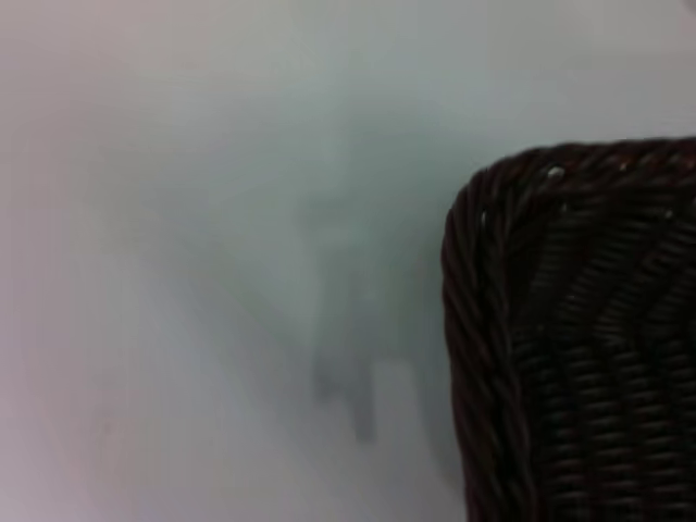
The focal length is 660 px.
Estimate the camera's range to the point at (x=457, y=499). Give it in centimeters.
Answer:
31.9
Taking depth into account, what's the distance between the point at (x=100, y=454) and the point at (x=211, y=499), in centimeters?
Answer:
5.4
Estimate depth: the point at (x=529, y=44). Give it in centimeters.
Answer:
37.7
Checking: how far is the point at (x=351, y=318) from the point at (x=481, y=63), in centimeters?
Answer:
16.1
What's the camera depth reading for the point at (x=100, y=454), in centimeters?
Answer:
30.3
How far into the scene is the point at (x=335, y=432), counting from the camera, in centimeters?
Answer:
31.9
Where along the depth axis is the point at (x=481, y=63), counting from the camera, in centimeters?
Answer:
37.1
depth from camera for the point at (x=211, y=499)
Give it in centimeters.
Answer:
30.2
